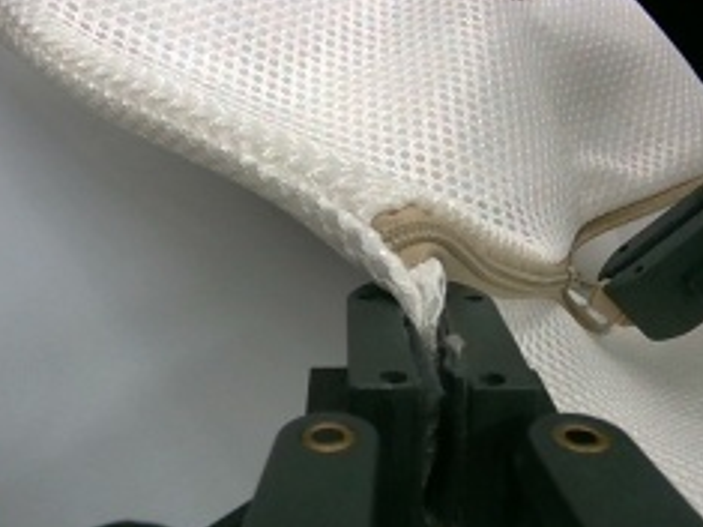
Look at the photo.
### What is the true 3D distance from the tan zipper at (492, 267) to point (294, 489)? Report lengths in inches. Format: JSON
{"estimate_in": 4.5}

### What is the true 3D distance from point (638, 253) to point (19, 262)? Report lengths in inches. Format: JSON
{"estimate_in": 6.7}

### What is the true 3D distance from point (465, 459) to point (88, 441)? Report lengths in inches. Format: JSON
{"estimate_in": 4.0}

### What is the true 3D distance from point (201, 25) to point (387, 414)? Report lengths in inches. Format: JSON
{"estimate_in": 4.8}

